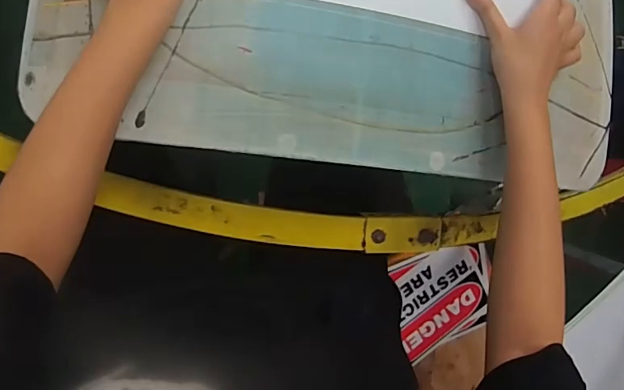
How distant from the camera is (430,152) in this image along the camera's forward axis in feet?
1.517

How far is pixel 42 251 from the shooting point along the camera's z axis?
0.287 m

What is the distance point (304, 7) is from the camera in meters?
0.393

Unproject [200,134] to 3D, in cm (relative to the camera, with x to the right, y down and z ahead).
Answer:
(-8.9, -4.9, 38.9)

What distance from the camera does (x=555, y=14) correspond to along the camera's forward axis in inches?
15.64

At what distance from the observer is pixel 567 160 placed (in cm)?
49.5

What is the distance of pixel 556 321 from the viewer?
0.375 m

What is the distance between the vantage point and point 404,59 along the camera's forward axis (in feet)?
1.402

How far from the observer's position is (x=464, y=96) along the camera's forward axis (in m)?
0.460

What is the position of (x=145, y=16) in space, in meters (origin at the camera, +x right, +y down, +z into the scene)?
(-0.112, -0.123, 0.311)

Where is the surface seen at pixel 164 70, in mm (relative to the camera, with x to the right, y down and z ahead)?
(-117, -100, 376)

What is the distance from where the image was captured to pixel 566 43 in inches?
15.86
